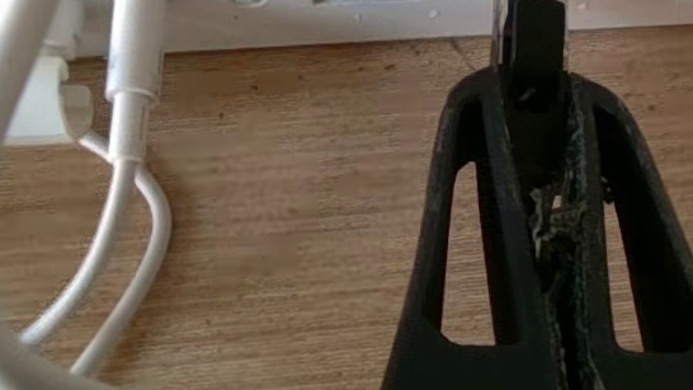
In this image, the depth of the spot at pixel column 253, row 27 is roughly 0.15 meters.
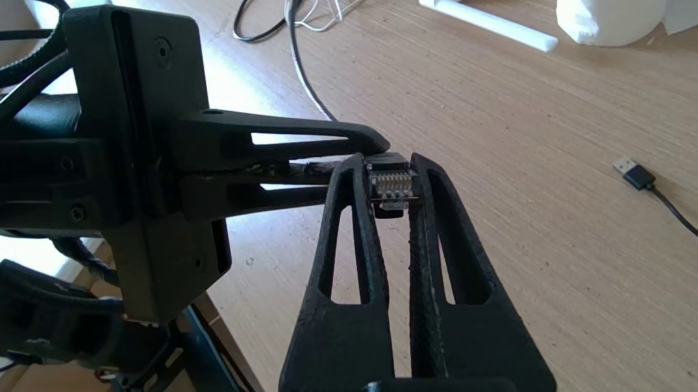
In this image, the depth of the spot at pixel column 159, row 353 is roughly 0.62 meters.
